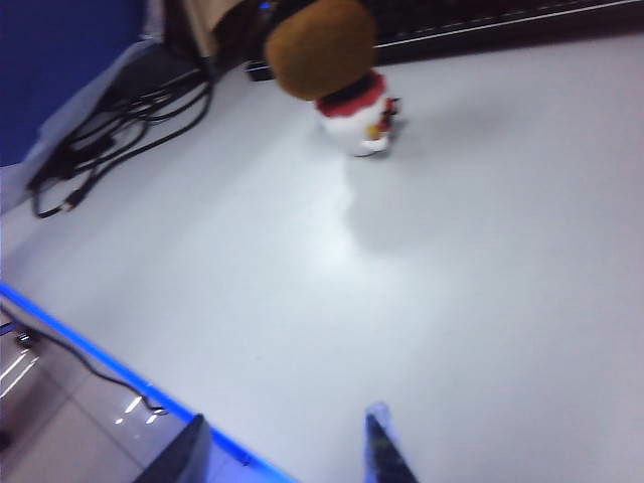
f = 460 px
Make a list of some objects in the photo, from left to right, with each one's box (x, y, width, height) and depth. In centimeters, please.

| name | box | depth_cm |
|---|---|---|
| black cable | [29, 66, 185, 152] | 55.1 |
| black keyboard | [246, 0, 398, 80] | 39.2 |
| snowman figurine | [265, 0, 133, 156] | 27.1 |

